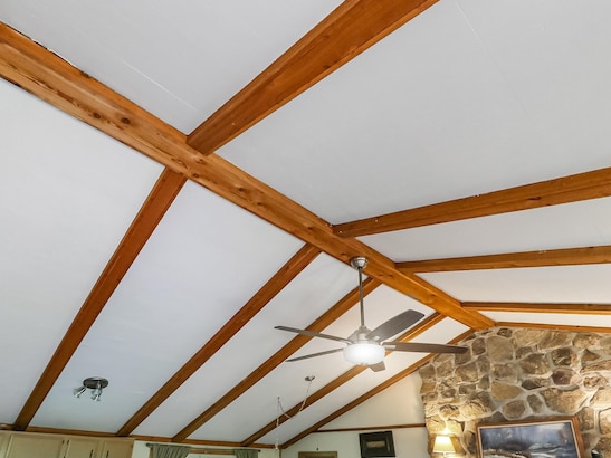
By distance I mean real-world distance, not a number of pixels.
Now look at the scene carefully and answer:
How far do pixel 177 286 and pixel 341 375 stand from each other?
3.34 meters

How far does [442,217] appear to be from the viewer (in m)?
2.69

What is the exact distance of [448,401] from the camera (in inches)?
229

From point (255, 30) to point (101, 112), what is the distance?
1.00 metres

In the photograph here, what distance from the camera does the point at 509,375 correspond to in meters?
5.42

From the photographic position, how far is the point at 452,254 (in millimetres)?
3445

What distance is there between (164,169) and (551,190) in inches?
88.0

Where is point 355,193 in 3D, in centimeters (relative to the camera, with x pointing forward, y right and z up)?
(272, 34, 24)

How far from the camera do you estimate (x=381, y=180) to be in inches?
98.8

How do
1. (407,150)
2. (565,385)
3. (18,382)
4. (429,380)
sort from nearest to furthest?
(407,150)
(18,382)
(565,385)
(429,380)

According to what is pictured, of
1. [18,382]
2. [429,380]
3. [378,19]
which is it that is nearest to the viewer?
[378,19]

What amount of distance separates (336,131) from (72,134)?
1.46 m

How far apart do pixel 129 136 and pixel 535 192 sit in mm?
2302

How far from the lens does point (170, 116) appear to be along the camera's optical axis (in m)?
2.25

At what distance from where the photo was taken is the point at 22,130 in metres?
2.13

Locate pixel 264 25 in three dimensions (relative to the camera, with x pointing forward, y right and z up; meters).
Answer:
(1.63, -0.17, 0.82)

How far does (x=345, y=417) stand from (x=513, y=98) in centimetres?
628

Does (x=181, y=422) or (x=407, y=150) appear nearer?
(x=407, y=150)

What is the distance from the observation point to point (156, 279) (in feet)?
10.6

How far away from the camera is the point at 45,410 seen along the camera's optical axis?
4290mm

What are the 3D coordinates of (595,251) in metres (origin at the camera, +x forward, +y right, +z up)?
(2.89, 2.03, -0.16)

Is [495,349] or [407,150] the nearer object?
[407,150]

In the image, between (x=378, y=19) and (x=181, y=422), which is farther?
(x=181, y=422)
